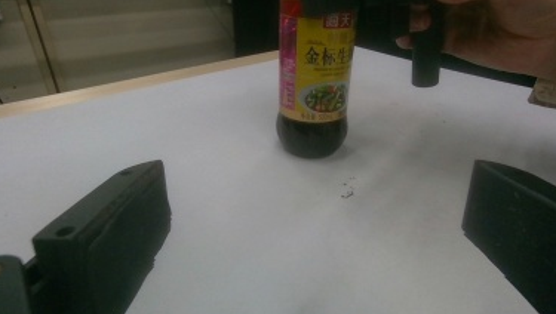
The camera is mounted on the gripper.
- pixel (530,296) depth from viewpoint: 7.3 centimeters
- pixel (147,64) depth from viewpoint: 157.5 centimeters
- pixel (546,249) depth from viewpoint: 6.9 centimeters
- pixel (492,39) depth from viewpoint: 25.3 centimeters
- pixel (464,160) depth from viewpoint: 30.1 centimeters
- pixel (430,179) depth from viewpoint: 27.0 centimeters
